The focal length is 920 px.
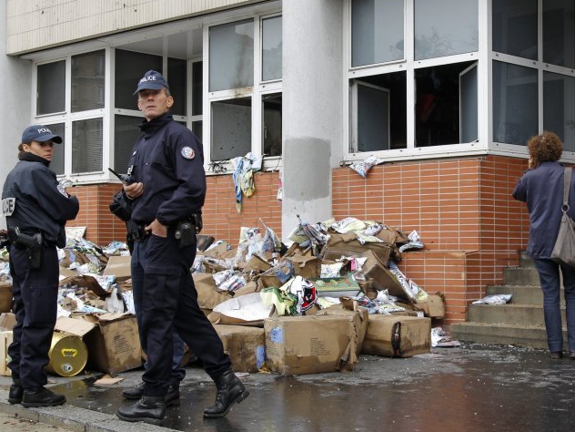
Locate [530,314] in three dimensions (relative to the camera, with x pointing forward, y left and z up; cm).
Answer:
(926, -245, -99)

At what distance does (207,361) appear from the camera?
19.6ft

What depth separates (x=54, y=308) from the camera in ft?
21.5

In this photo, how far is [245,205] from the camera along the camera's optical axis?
41.8 ft

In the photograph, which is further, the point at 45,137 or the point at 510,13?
the point at 510,13

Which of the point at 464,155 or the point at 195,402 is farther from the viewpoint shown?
the point at 464,155

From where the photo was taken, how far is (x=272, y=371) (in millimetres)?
7642

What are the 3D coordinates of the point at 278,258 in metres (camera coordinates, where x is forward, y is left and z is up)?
(10.38, 0.10, -0.47)

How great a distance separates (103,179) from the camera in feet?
49.4

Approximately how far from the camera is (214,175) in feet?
43.6

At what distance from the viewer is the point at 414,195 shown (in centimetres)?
1062

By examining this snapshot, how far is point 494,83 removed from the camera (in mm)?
10300

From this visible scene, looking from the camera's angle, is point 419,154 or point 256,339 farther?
point 419,154

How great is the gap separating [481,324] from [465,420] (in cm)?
387

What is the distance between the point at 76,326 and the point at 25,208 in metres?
1.48

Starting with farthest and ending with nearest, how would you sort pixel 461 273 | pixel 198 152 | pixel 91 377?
pixel 461 273 → pixel 91 377 → pixel 198 152

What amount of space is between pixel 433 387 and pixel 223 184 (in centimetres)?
667

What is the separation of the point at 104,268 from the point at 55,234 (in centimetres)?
543

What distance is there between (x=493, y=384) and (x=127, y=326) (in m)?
3.06

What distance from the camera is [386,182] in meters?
11.0

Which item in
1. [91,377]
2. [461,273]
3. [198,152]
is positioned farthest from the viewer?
[461,273]

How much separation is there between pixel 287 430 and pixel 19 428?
176cm

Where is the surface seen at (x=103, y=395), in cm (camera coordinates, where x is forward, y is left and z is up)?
(687, 136, -132)
